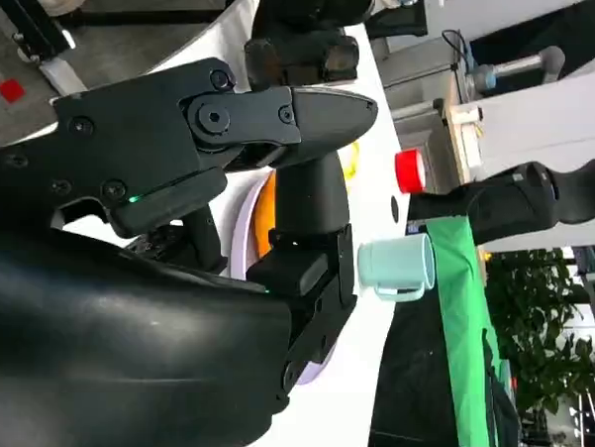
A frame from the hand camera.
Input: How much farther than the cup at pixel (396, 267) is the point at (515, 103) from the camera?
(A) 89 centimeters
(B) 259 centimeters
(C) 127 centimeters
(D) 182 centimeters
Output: C
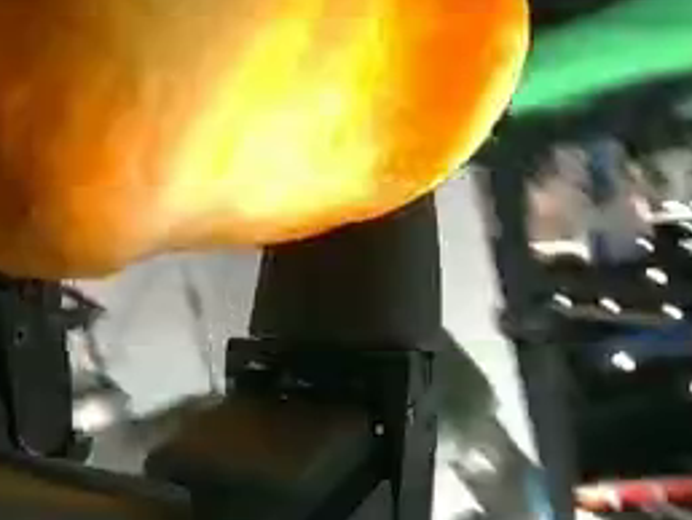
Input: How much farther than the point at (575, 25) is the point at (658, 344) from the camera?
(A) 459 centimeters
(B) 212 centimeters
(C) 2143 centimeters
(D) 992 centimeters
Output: A
